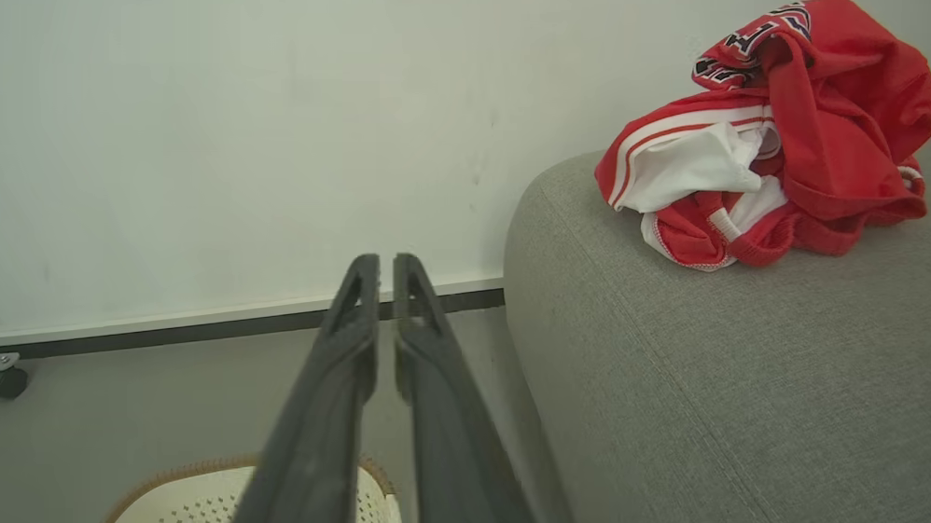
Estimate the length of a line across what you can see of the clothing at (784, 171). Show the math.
Actual span ≈ 16.7 cm
Edge pixels: (722, 39), (824, 255)
Span in pixels = √((824 - 722)² + (255 - 39)²) = 239 px
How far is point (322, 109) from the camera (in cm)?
63.2
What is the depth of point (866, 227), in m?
0.307
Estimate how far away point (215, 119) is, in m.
0.638
